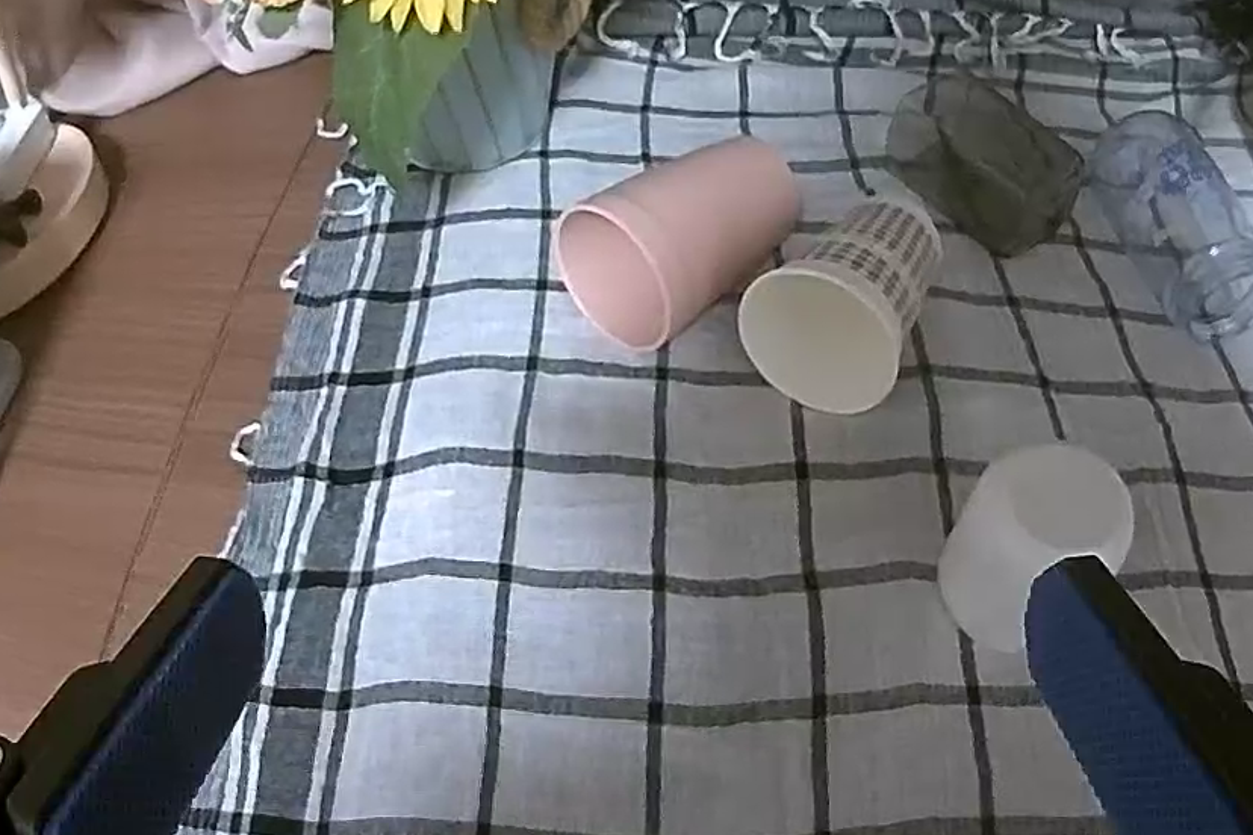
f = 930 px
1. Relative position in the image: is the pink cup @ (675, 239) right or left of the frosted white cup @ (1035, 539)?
left
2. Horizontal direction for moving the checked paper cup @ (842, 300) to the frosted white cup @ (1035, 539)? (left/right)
right
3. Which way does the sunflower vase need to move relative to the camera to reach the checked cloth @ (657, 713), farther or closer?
closer
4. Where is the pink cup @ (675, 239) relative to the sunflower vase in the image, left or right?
right
